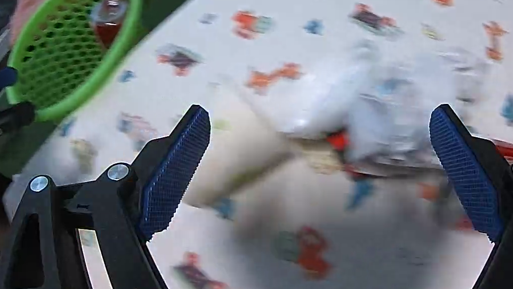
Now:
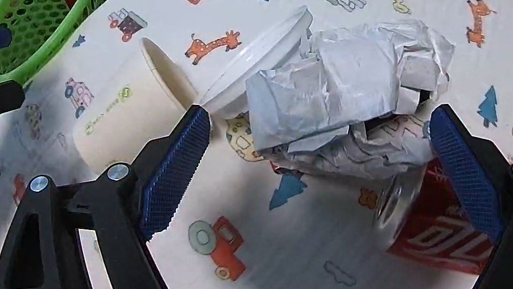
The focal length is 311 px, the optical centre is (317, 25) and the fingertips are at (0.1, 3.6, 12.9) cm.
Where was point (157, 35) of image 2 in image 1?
[216, 69]
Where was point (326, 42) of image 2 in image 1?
[401, 70]
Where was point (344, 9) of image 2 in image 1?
[387, 39]
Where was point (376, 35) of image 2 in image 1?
[439, 62]
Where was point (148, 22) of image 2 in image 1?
[204, 57]
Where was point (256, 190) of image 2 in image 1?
[332, 198]
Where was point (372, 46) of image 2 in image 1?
[438, 70]
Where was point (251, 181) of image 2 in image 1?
[326, 191]
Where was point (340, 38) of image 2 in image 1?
[414, 66]
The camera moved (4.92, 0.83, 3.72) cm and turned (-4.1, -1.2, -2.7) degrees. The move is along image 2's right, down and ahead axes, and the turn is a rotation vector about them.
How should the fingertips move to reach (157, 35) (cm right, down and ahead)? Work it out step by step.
Match in image 1: (216, 69)
Lens distortion: too large to triangulate
Depth by eye ~ 25.5 cm
Right of the camera ~ -14.5 cm
Down from the camera ~ 0.9 cm
Offset = (right, down, depth) - fingertips = (-14.5, 0.9, 25.5) - (0.1, 3.6, 12.9) = (-14.6, -2.7, 12.6) cm
Between the fingers? no
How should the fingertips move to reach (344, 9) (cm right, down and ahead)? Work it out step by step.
Match in image 1: (387, 39)
Lens distortion: small
With the camera's turn undone = (387, 39) rotated by (4.1, 1.2, 2.7) degrees = (394, 20)
Shift in x = 394 - 344 = 50 px
Pixels from centre = 394 - 317 = 77 px
Depth = (focal length * move right - pixels from centre * move ahead) / shift = (311 * 4.92 - 77 * 3.72) / 50 = (1530.12 - 286.44) / 50 = 1243.68 / 50 = 24.9 cm
Right of the camera = (x - centre x) * depth / focal length = (344 - 317) * 24.9 / 311 = 2.2 cm
Down from the camera = (y - centre y) * depth / focal length = (9 - 25) * 24.9 / 311 = -1.3 cm
Offset = (right, down, depth) - fingertips = (2.2, -1.3, 24.9) - (0.1, 3.6, 12.9) = (2.1, -4.9, 12.0) cm
Between the fingers? no
